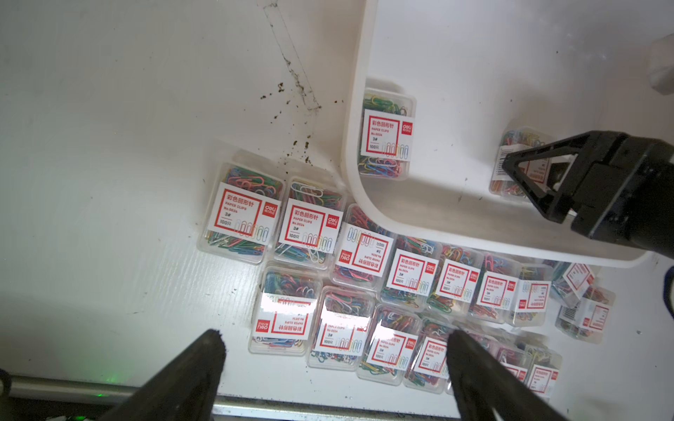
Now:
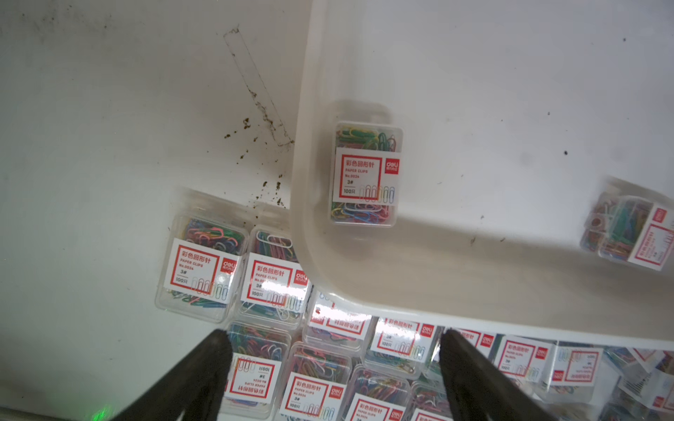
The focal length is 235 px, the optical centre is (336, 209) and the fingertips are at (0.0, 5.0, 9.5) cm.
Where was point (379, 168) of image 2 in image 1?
[397, 129]
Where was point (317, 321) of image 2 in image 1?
[344, 261]
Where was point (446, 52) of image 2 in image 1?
[442, 44]
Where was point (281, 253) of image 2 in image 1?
[313, 201]
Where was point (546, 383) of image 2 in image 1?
[514, 312]
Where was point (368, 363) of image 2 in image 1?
[384, 302]
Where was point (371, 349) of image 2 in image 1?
[387, 286]
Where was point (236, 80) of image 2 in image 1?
[273, 48]
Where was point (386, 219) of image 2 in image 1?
[399, 175]
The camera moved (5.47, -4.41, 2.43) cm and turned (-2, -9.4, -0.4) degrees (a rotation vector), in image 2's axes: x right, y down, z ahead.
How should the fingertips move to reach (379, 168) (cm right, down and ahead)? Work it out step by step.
In image 1: (397, 129)
Lens distortion: small
With the camera's turn undone = (397, 129) rotated by (2, 9.4, 0.4) degrees = (442, 115)
Shift in x = 442 - 379 = 63 px
Pixels from centre = 442 - 336 = 106 px
Depth = (focal length * move right - pixels from centre * move ahead) / shift = (235 * 5.47 - 106 * 2.43) / 63 = (1285.45 - 257.58) / 63 = 1027.87 / 63 = 16.3 cm
Right of the camera = (x - centre x) * depth / focal length = (379 - 336) * 16.3 / 235 = 3.0 cm
Down from the camera = (y - centre y) * depth / focal length = (168 - 209) * 16.3 / 235 = -2.8 cm
From the fingertips = (right, down, depth) - fingertips = (3.0, -2.8, 16.3) - (0.0, 5.0, 9.5) = (3.0, -7.8, 6.8) cm
Between the fingers? no
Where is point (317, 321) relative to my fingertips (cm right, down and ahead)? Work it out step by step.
In image 1: (344, 261)
Lens distortion: small
With the camera's turn undone = (344, 261) rotated by (2, 9.4, 0.4) degrees = (383, 254)
Shift in y = 254 - 321 = -67 px
Pixels from centre = 254 - 209 = 45 px
Depth = (focal length * move down - pixels from centre * move ahead) / shift = (235 * (-4.41) - 45 * 2.43) / (-67) = (-1036.35 - 109.35) / (-67) = -1145.7 / (-67) = 17.1 cm
Right of the camera ≈ -1.4 cm
Down from the camera ≈ 7.7 cm
From the fingertips = (right, down, depth) - fingertips = (-1.4, 7.7, 17.1) - (0.0, 5.0, 9.5) = (-1.4, 2.7, 7.6) cm
Between the fingers? no
